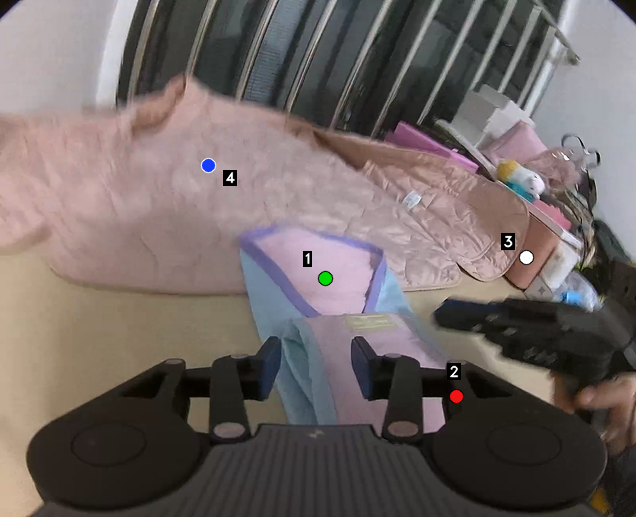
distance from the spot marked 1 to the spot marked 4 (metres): 0.253
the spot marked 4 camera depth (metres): 0.395
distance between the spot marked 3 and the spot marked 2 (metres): 0.530
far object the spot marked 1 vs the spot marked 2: spot marked 1
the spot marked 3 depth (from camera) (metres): 0.459
